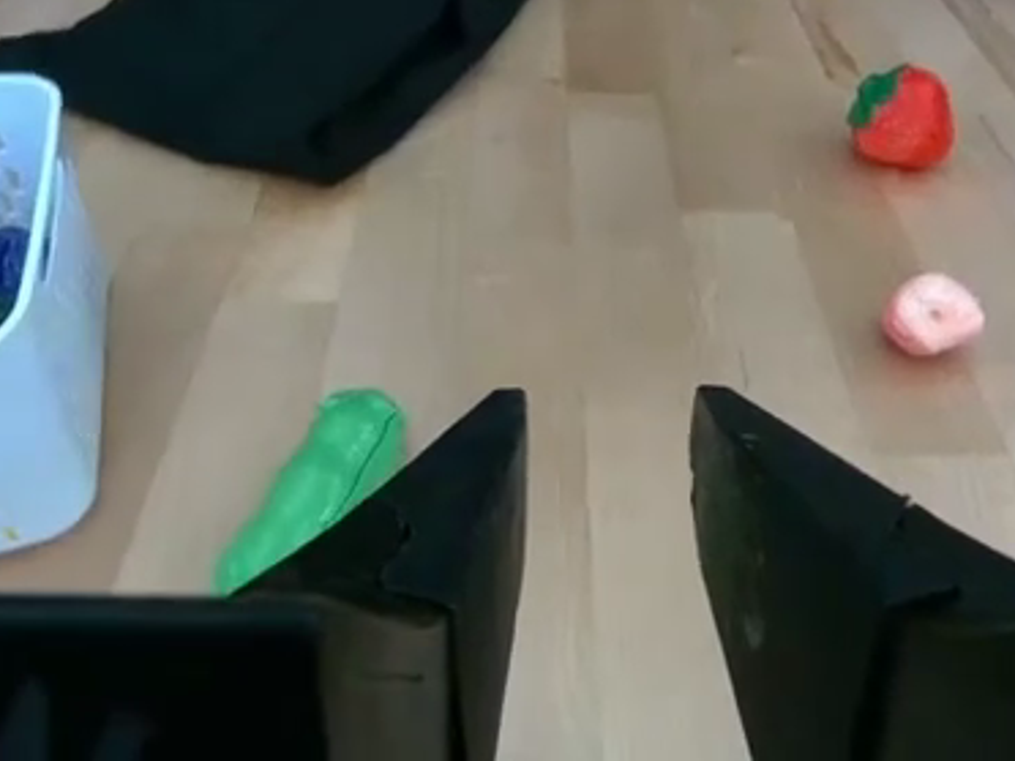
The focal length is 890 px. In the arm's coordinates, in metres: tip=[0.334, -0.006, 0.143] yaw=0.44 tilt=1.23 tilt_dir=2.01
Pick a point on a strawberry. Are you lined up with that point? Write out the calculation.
Strawberry: at (901, 115)
Spot straight below the gripper: below the picture
Gap right in the picture ≈ 0.158 m
Gap up in the picture ≈ 0.276 m
Picture right, in the arm's axes = (cos(yaw), sin(yaw)) = (cos(0.44), sin(0.44)) = (0.905, 0.426)
Picture up, in the arm's axes = (-sin(yaw), cos(yaw)) = (-0.426, 0.905)
Move = gap right * picture right + gap up * picture up = 0.158 * (0.905, 0.426) + 0.276 * (-0.426, 0.905) = (0.025, 0.317) m
Target = tip + move = (0.334, -0.006) + (0.025, 0.317) = (0.359, 0.311) m
Length of the move = sqrt(0.025^2 + 0.317^2) = 0.318 m
Lined up (within 0.02 m)? 0.318 >= 0.02, so no
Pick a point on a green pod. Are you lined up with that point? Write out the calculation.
Green pod: at (347, 459)
Spot straight below the gripper: below the picture
Gap right in the picture ≈ -0.061 m
Gap up in the picture ≈ 0.094 m
Picture right, in the arm's axes = (cos(yaw), sin(yaw)) = (cos(0.44), sin(0.44)) = (0.905, 0.426)
Picture up, in the arm's axes = (-sin(yaw), cos(yaw)) = (-0.426, 0.905)
Move = gap right * picture right + gap up * picture up = -0.061 * (0.905, 0.426) + 0.094 * (-0.426, 0.905) = (-0.095, 0.059) m
Target = tip + move = (0.334, -0.006) + (-0.095, 0.059) = (0.239, 0.053) m
Length of the move = sqrt((-0.095)^2 + 0.059^2) = 0.112 m
Lined up (within 0.02 m)? 0.112 >= 0.02, so no
